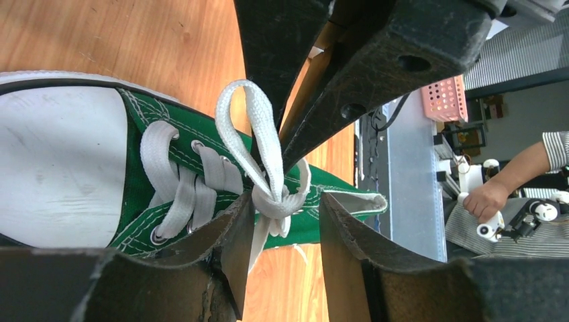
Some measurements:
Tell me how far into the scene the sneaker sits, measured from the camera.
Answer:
About 0.115 metres.
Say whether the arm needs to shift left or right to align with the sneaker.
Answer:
Left.
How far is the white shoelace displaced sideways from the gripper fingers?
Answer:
0.047 metres to the left.
